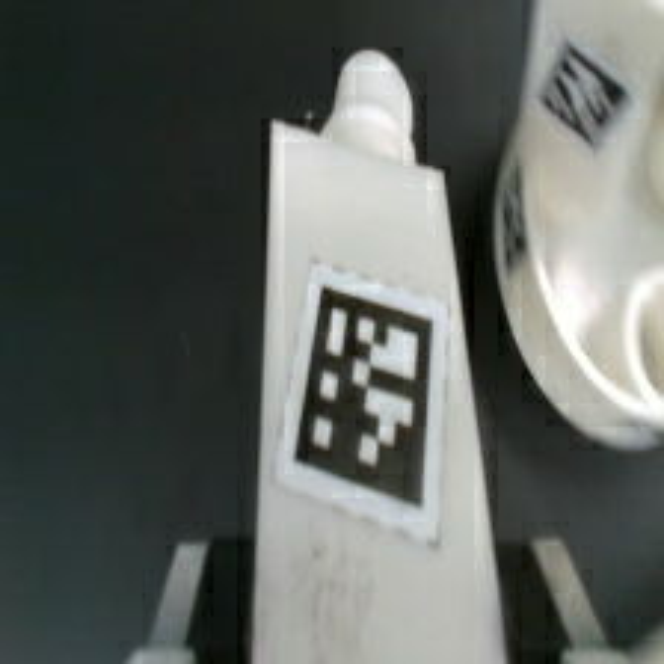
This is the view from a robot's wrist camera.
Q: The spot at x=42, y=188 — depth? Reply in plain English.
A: The spot at x=42, y=188 appears at a camera distance of 0.207 meters.
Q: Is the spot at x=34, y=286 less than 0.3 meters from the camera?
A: yes
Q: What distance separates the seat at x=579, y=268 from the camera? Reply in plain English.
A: The z-distance from the camera to the seat at x=579, y=268 is 0.192 meters.
